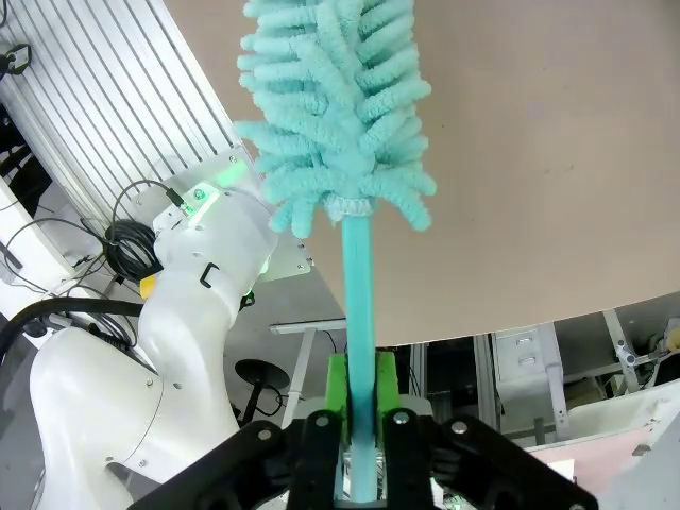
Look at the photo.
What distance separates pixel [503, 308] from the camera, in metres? ~0.44 metres
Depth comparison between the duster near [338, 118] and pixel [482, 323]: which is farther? pixel [482, 323]
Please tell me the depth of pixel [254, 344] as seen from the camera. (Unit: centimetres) ~216 centimetres
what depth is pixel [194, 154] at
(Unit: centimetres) ~51 centimetres
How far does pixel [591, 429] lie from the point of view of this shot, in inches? ~45 inches
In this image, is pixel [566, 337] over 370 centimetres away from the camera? no
